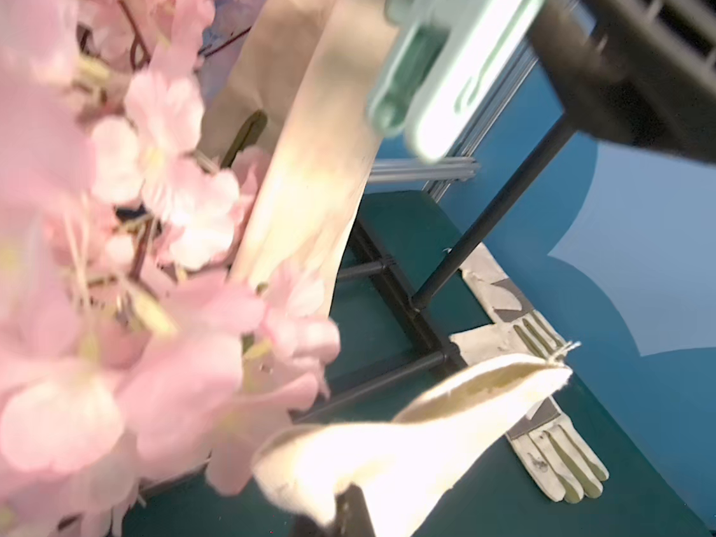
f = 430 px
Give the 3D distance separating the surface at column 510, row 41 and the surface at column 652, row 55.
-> 0.027 meters
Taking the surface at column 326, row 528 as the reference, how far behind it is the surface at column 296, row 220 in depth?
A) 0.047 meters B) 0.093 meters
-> B)
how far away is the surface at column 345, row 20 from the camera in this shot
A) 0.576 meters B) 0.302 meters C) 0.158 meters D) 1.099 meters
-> C)
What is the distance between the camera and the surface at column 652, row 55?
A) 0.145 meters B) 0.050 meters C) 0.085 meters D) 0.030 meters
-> C)
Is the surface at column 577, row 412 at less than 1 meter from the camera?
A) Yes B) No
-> A)
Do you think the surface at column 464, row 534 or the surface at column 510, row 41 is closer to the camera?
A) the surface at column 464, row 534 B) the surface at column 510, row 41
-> B)
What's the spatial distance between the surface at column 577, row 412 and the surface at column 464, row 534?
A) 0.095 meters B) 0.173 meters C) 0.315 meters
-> C)
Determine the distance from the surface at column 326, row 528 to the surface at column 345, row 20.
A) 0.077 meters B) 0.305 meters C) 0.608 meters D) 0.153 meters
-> D)
